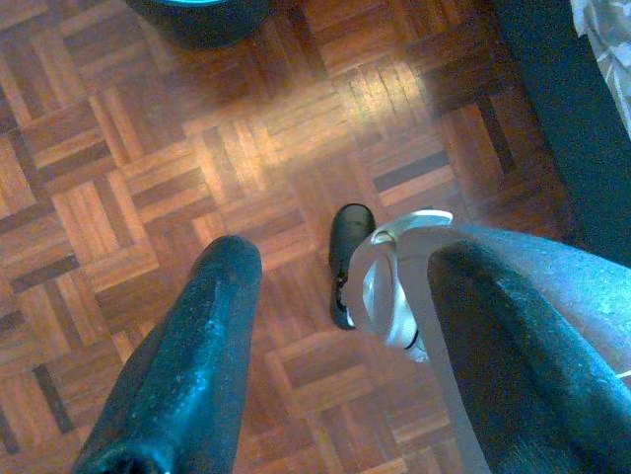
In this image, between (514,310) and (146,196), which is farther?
(146,196)

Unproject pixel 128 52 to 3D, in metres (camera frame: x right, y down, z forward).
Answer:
(-0.313, -0.301, 0.632)

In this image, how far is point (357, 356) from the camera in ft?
2.161

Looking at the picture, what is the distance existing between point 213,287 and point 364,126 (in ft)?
1.973

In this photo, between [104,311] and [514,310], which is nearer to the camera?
[514,310]

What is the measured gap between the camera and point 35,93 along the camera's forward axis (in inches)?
25.26

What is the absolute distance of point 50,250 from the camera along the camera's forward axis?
2.150 feet

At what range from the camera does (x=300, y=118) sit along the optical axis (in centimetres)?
63.5

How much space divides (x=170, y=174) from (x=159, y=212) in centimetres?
6.6

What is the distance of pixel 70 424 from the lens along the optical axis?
2.212 feet

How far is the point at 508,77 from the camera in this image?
62.3 cm

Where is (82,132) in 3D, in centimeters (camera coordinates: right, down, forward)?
(-39.5, -17.4, 64.3)

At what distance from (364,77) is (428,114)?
0.118 m

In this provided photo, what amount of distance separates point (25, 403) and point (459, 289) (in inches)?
33.24

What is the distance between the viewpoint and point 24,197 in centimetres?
65.2

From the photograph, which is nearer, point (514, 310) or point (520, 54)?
point (514, 310)

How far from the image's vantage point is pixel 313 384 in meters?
0.664

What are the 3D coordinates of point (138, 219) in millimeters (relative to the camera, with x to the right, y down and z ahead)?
(-302, -31, 649)

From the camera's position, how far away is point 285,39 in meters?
0.626

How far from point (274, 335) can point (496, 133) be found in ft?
1.600

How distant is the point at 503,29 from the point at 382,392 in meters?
0.617
